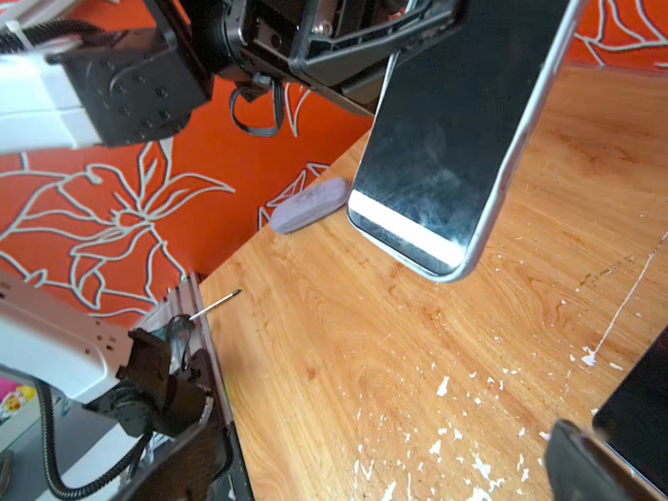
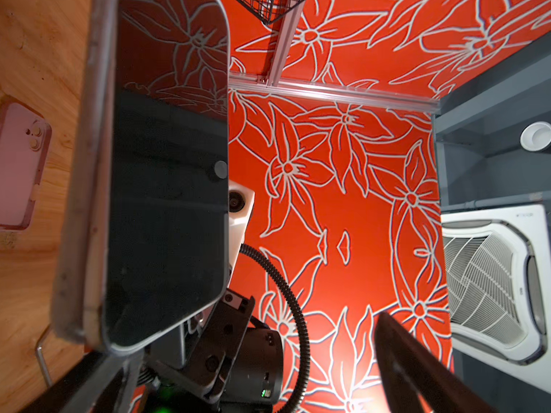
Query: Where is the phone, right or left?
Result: Left.
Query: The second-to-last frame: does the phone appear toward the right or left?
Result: Right.
